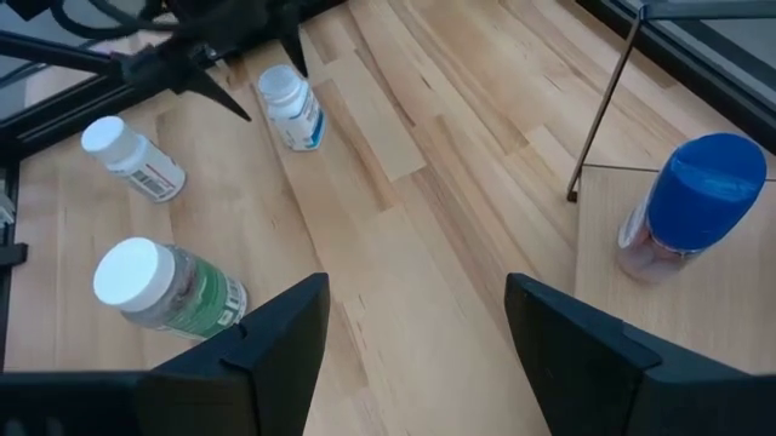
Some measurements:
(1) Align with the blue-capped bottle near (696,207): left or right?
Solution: right
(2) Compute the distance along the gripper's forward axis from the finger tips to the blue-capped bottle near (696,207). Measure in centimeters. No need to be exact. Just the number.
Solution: 9
